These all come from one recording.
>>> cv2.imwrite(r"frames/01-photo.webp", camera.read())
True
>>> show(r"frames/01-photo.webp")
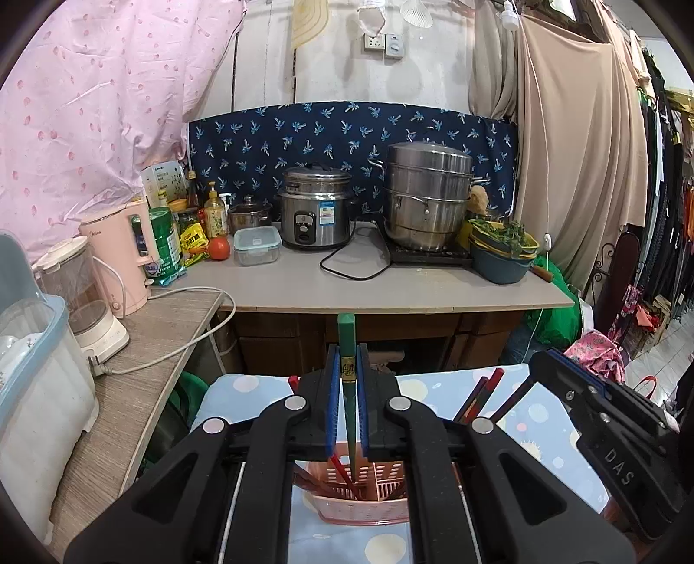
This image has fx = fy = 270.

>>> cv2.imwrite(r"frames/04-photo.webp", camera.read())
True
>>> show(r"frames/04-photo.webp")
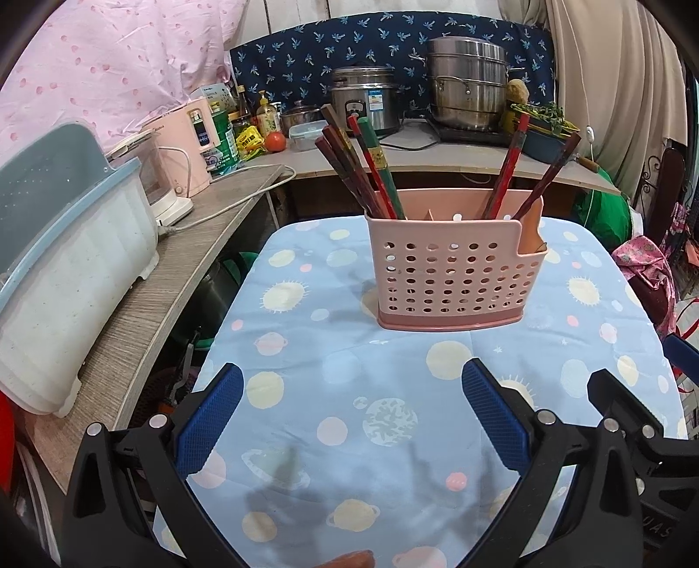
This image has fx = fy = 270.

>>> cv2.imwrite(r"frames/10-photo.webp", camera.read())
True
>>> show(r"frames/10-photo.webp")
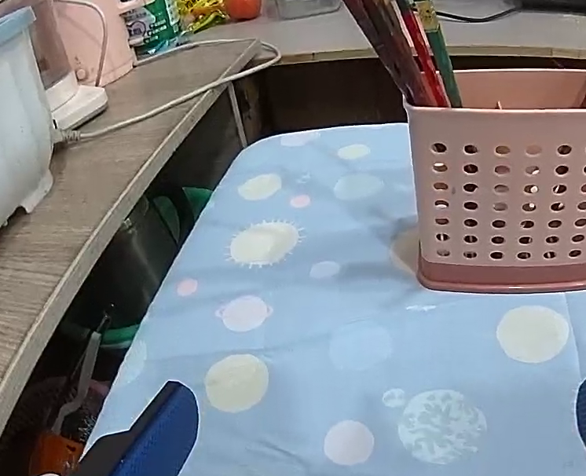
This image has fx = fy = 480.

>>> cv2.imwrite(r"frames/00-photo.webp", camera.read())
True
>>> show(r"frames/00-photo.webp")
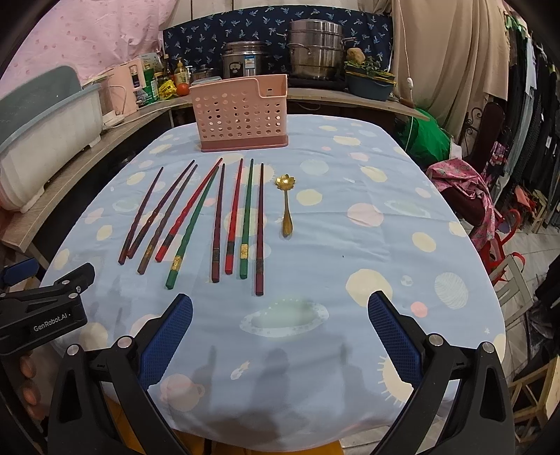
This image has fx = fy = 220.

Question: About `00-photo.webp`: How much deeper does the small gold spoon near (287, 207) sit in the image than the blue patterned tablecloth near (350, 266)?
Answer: Around 6.6 centimetres

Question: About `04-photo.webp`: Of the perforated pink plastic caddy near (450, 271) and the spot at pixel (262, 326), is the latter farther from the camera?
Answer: Yes

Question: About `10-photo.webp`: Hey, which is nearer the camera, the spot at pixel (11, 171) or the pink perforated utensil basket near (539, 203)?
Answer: The pink perforated utensil basket near (539, 203)

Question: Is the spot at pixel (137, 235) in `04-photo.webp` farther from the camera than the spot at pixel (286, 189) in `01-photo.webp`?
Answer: No

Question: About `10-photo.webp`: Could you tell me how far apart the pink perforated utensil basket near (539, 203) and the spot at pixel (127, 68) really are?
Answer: Around 66.1 centimetres

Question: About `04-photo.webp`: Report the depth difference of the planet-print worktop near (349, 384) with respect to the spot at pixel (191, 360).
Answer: Around -22.8 centimetres

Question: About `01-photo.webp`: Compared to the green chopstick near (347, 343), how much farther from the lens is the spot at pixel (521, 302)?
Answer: Around 53.9 centimetres

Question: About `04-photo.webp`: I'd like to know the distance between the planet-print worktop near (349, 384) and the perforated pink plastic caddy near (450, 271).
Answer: Around 15.2 centimetres

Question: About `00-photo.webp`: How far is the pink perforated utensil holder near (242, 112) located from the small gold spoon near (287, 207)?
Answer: Around 22.2 centimetres

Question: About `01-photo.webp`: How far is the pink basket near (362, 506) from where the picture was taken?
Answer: Around 16.9 centimetres

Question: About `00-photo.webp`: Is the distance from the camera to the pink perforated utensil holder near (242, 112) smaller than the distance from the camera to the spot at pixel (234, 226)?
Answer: No

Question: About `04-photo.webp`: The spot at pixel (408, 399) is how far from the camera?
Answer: Around 24.4 centimetres

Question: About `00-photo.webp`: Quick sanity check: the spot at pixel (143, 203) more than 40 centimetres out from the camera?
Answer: No

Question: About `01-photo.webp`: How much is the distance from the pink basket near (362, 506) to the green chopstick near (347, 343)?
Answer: Around 17.9 centimetres

